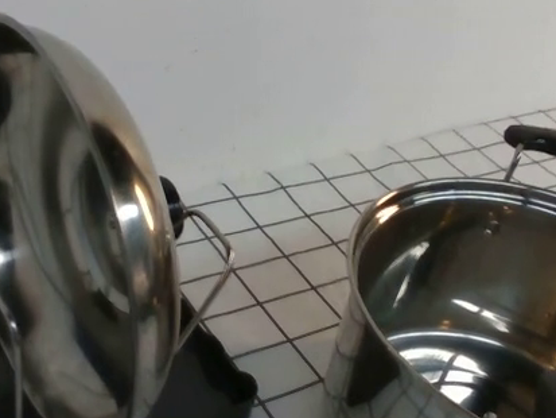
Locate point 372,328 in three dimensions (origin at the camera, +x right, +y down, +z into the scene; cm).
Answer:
(4.4, 5.6, 37.9)

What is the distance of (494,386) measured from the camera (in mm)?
536

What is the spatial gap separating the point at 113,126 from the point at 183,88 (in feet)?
0.981

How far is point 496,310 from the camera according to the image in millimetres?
548

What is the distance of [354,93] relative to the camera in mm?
747

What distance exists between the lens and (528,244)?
1.733 ft

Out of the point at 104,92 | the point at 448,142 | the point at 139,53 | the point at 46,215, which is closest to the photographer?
the point at 104,92

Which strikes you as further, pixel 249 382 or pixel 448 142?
pixel 448 142

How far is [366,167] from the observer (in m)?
0.778

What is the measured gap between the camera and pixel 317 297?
0.613m

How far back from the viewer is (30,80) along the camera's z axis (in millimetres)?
416

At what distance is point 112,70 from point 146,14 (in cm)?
4.8

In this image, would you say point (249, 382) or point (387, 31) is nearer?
point (249, 382)

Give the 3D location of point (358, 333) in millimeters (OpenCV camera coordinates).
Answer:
(40, 61, 398)

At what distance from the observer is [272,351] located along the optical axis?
0.558 meters

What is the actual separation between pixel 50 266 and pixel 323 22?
1.059 feet

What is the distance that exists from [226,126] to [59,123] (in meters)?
0.274

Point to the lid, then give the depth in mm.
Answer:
[55, 239], 459 mm
